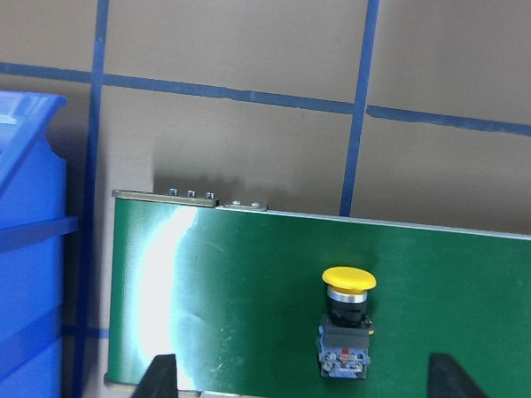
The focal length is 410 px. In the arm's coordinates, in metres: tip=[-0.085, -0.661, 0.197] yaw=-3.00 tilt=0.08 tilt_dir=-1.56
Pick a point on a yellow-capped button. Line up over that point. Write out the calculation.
Yellow-capped button: at (347, 279)
Where the gripper would land: (290, 280)
Error right in the image ≈ 0.044 m
Error up in the image ≈ 0.002 m
Image right, in the arm's axes = (cos(yaw), sin(yaw)) = (cos(-3.00), sin(-3.00)) = (-0.990, -0.141)
Image up, in the arm's axes = (-sin(yaw), cos(yaw)) = (0.141, -0.990)
Move = error right · image right + error up · image up = 0.044 · (-0.990, -0.141) + 0.002 · (0.141, -0.990) = (-0.043, -0.008) m
New position = tip + move = (-0.085, -0.661) + (-0.043, -0.008) = (-0.128, -0.669) m
Distance to move = √((-0.043)² + (-0.008)²) = 0.044 m
Lined up before the move (within 0.02 m)? 0.044 ≥ 0.02, so no
